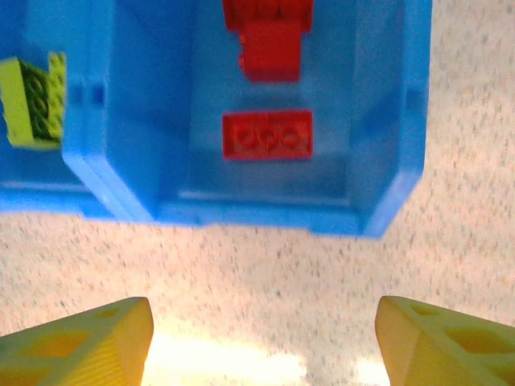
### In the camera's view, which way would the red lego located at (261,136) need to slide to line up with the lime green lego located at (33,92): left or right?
left

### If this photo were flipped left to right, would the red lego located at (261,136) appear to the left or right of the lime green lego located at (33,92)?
left

